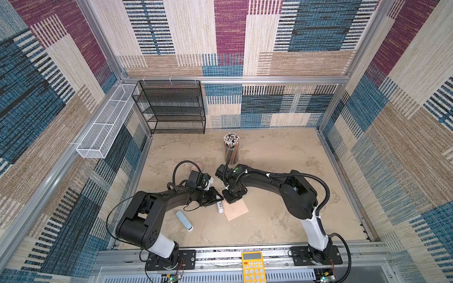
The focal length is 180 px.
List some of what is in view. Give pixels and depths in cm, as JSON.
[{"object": "white glue stick", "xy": [220, 205], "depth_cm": 86.2}, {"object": "pink paper envelope", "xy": [233, 210], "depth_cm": 87.7}, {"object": "black wire mesh shelf", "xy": [167, 106], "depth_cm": 111.4}, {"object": "white wire mesh basket", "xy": [122, 98], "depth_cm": 91.1}, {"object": "clear tape roll", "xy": [196, 168], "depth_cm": 88.3}, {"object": "pencil holder cup with pencils", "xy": [231, 139], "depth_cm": 92.2}]
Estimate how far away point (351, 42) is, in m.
0.840
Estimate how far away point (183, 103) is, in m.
1.107
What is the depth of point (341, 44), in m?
0.844
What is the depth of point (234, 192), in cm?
78.2
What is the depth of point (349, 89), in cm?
97.0
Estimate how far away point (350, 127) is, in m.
0.969
